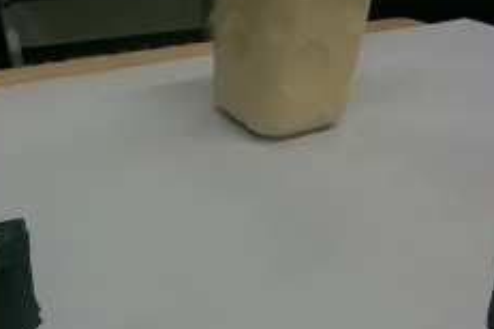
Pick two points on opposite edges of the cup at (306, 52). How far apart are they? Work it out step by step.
Physical span ≈ 9.7 cm
Opposite edges: (214, 52), (358, 52)
Span in the image = 358 − 214 = 144 px
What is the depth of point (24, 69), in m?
0.473
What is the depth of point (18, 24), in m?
1.553
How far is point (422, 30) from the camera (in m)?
0.571
